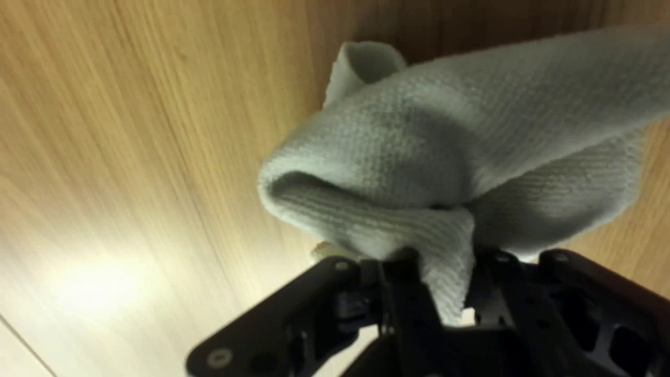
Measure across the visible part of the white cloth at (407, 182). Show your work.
Real size ≈ 13.1 cm
Edges: (258, 191), (640, 170)
Size in pixels = √((640 − 258)² + (191 − 170)²) = 383 px
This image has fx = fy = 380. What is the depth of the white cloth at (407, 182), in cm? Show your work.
Distance = focal length × real size / size in pixels = 380 × 13.1 / 383 = 13.0 cm
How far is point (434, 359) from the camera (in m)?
0.075
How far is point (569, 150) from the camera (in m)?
0.115
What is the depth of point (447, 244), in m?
0.119
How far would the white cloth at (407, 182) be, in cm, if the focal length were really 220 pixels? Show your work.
Distance = focal length × real size / size in pixels = 220 × 13.1 / 383 = 7.5 cm
